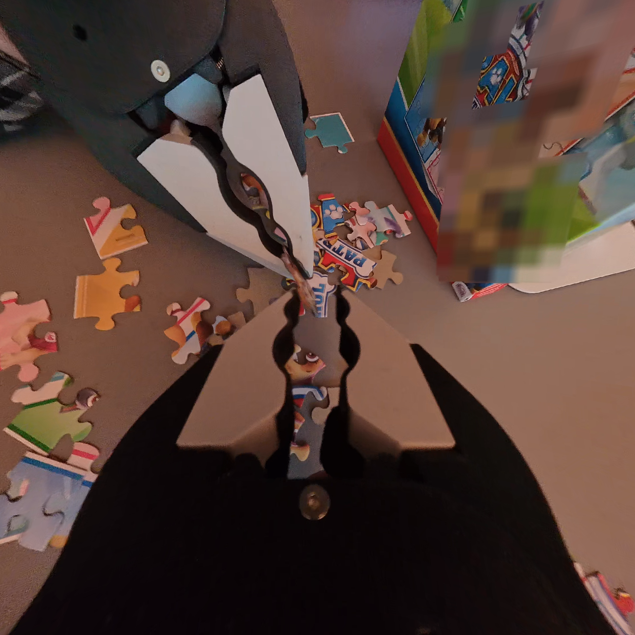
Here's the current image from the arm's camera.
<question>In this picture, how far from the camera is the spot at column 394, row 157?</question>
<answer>roughly 242 millimetres</answer>
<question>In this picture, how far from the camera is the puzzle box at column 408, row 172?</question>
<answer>roughly 230 millimetres</answer>
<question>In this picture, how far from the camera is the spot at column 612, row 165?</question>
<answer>roughly 111 millimetres</answer>
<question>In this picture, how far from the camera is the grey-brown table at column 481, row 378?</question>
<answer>roughly 201 millimetres</answer>
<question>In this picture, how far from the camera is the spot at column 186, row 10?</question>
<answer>roughly 88 millimetres</answer>
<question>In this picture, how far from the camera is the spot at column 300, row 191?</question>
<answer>roughly 133 millimetres</answer>
